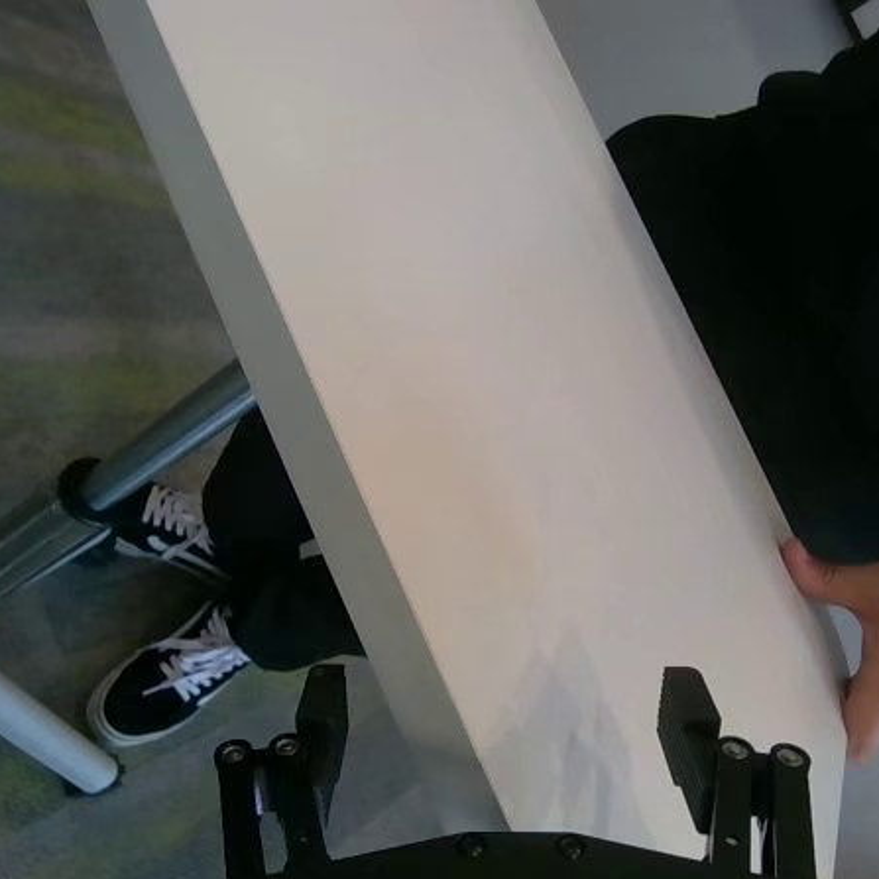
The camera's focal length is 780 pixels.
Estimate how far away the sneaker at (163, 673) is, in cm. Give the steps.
Real span ≈ 10.2 cm
Opposite edges: (146, 648), (192, 716)
Span in pixels = √((192 − 146)² + (716 − 648)²) = 82 px
Distance from the camera = focal length × real span / span in pixels = 780 × 10.2 / 82 = 97.0 cm
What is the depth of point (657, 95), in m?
1.338
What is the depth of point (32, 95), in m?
1.165
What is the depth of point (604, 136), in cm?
140.2
